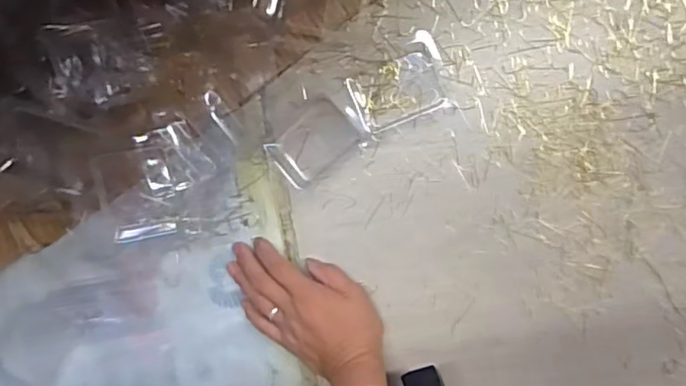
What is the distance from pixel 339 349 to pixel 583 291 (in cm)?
22.0

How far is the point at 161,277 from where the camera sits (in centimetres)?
58.6

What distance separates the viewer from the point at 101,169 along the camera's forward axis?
542 mm

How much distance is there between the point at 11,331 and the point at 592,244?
0.56 m

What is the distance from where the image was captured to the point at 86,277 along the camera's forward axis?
0.59 metres

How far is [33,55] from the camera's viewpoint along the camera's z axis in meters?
0.51

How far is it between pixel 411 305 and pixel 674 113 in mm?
285

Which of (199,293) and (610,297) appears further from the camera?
(199,293)

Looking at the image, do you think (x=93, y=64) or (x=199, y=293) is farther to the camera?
(x=199, y=293)

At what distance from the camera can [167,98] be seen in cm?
53.9

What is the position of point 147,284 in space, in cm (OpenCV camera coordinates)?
(-18.7, 8.7, 58.5)

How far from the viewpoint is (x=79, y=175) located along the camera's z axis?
21.50 inches

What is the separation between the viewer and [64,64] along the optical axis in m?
0.51

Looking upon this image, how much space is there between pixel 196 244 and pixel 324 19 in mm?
246

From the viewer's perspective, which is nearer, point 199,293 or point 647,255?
point 647,255

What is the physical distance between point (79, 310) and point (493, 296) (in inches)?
15.59

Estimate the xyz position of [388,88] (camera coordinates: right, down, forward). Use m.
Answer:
(0.042, -0.096, 0.538)

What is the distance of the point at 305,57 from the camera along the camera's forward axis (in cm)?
54.6

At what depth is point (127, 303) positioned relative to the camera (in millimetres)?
586

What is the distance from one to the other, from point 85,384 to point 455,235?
0.39 meters

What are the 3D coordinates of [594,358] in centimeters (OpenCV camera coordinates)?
(22.3, 14.7, 52.2)
